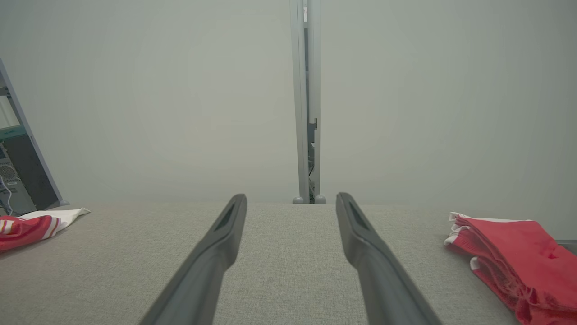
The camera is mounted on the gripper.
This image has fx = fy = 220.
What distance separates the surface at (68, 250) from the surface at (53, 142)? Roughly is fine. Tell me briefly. About 67cm.
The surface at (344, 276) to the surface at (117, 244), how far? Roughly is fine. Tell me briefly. It comes to 35cm.
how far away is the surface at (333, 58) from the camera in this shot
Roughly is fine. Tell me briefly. It's roughly 60cm from the lens.
